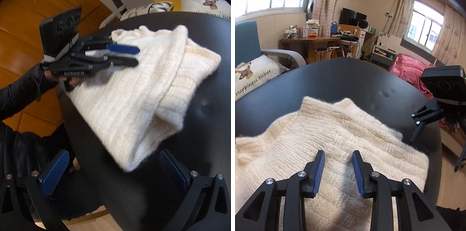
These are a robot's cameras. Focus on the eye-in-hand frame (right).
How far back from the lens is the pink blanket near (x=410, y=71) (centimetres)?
74.6

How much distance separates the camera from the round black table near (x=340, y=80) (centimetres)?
32.2

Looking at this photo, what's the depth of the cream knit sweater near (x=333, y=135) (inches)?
5.6

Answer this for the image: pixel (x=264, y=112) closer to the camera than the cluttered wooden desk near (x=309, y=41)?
yep

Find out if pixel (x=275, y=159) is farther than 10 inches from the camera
nope

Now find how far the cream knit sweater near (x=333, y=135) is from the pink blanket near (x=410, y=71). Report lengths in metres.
0.884

